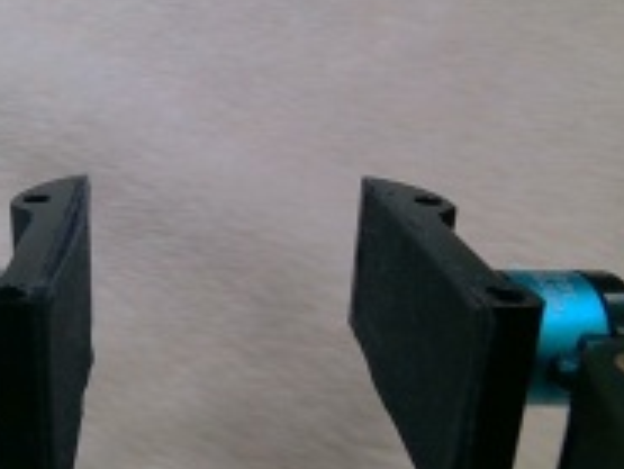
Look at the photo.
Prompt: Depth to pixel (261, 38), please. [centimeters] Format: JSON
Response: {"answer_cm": 19.1}

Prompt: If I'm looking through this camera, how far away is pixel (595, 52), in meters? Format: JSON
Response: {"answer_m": 0.209}

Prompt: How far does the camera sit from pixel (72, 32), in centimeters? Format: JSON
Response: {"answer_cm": 18.2}

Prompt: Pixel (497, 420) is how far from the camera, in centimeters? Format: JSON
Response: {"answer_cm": 8.0}

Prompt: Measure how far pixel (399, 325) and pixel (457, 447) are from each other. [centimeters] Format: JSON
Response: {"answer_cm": 1.8}

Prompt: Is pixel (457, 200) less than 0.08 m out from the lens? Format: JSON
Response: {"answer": false}

